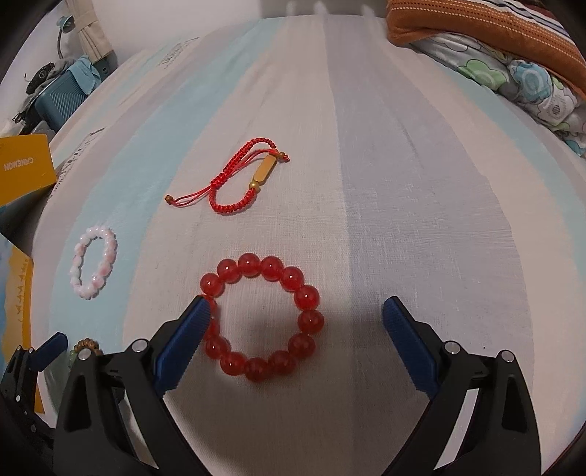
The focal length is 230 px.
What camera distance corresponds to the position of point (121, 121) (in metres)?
0.296

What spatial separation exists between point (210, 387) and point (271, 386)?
3.5 centimetres

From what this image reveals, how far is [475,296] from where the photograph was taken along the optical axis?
111mm

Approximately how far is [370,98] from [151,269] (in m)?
0.294

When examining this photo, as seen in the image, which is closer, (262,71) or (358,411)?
(358,411)

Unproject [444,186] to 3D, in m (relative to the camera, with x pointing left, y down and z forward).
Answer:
(-0.120, -0.043, 0.155)

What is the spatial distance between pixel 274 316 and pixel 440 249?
0.113 metres

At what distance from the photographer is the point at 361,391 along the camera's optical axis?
94 mm

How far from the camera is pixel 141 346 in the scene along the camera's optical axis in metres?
0.061

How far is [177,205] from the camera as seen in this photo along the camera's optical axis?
0.517 ft

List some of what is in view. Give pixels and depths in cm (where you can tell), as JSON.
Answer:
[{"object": "pink-white bead bracelet", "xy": [93, 262]}, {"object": "blue case", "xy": [58, 99]}, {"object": "red bead bracelet", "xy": [262, 318]}, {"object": "gold tube", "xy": [264, 169], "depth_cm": 16.4}]

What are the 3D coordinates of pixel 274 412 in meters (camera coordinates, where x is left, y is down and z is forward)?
(0.013, 0.090, 0.091)

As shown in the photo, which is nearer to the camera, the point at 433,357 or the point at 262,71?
the point at 433,357

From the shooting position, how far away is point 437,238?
13.3cm

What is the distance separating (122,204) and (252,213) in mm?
142

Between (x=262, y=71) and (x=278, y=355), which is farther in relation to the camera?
(x=262, y=71)

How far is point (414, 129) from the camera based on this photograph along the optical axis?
19.7cm

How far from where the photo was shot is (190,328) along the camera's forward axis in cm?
8.6
